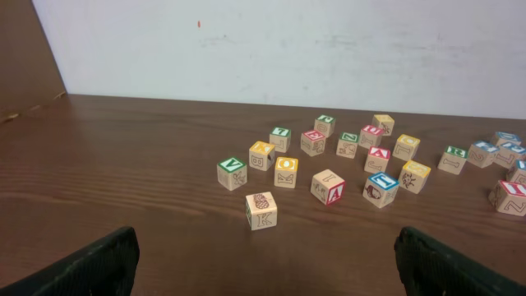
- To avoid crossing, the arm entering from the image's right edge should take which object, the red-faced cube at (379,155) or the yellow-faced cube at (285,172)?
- The red-faced cube.
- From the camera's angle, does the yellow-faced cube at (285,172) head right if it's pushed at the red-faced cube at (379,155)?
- Yes.
